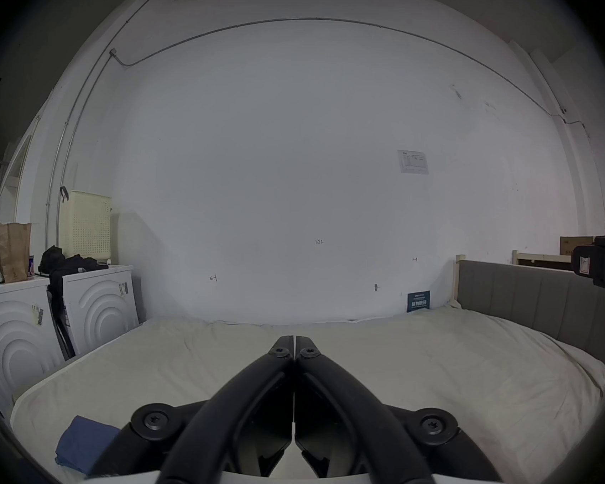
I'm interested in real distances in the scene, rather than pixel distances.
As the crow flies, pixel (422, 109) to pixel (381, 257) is 47 in.
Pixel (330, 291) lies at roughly 45 in from the camera.
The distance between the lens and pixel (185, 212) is 46 in.
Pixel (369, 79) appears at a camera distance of 46 in.
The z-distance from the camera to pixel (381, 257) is 45 in.
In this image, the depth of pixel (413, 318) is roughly 39 in.
